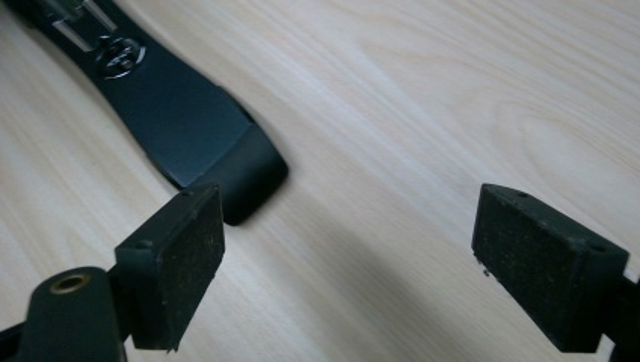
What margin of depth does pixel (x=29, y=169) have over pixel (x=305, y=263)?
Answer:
30 mm
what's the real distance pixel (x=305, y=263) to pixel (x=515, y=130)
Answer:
117 mm
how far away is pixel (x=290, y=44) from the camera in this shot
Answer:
184 mm
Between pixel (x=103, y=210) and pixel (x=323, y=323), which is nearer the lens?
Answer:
pixel (x=323, y=323)
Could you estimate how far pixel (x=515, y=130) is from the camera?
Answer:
156 mm
